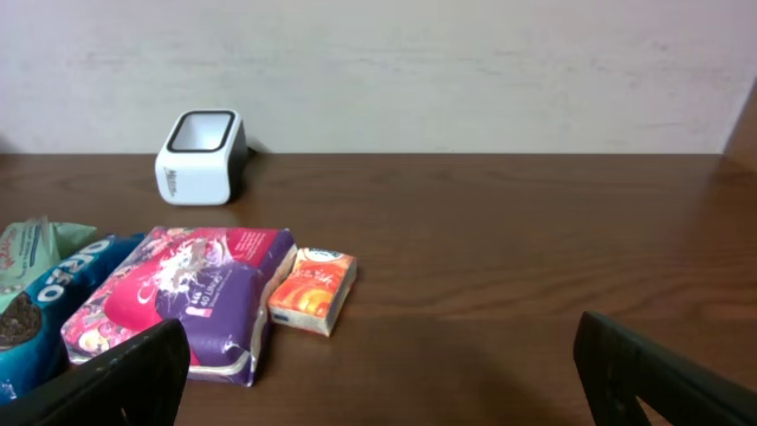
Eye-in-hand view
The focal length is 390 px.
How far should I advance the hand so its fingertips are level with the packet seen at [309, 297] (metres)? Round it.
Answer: 0.17
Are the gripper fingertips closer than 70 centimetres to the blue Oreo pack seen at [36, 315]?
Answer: Yep
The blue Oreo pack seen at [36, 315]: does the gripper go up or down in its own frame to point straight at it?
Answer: down
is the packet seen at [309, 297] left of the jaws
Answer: Yep
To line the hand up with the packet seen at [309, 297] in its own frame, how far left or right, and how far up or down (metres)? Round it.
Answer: left: 0.05, then down: 0.11
